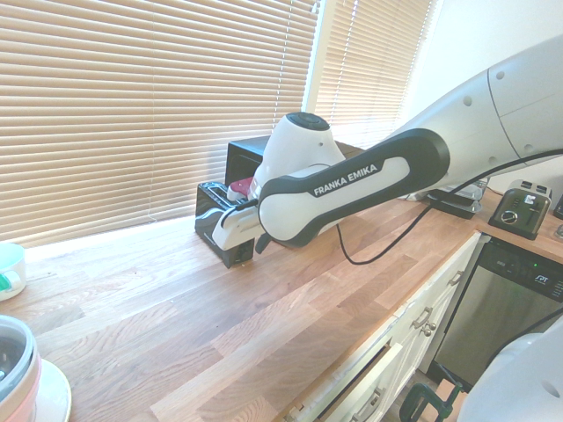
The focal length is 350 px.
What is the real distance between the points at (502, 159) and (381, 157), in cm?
11.6
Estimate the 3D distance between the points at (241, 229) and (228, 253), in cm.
10.2
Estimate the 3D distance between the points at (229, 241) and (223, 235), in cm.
1.5
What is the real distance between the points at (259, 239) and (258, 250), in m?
0.027
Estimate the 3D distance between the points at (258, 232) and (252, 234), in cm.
1.7
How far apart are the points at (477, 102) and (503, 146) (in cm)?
4.9
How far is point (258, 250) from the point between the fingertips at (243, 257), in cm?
4.0
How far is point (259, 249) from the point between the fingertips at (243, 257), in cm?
4.1
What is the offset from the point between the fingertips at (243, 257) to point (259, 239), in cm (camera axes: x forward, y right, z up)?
1.0, 3.3, 3.7
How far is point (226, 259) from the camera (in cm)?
70.1
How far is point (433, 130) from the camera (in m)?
0.353
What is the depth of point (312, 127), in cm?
51.0
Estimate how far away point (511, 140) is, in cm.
33.6
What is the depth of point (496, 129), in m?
0.333
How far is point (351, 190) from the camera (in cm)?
39.9
